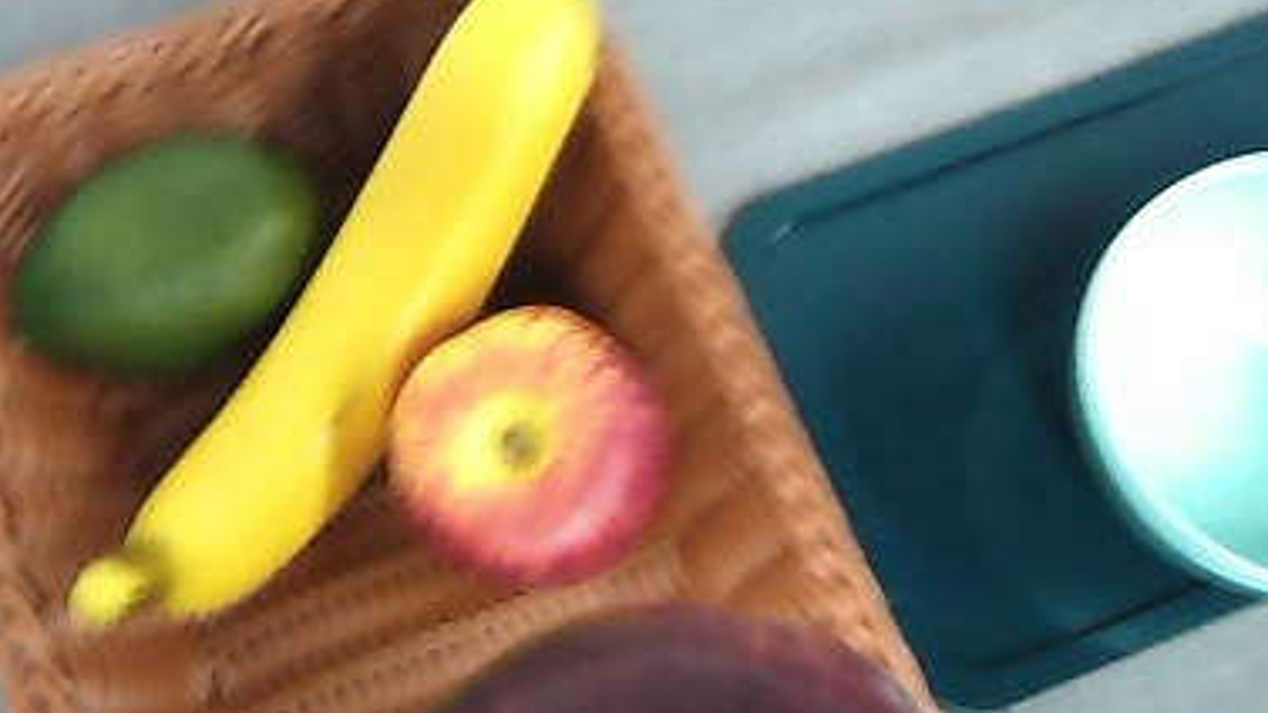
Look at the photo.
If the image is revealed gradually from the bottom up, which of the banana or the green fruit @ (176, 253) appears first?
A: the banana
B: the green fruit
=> A
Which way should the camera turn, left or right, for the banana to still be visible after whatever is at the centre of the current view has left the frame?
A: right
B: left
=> B
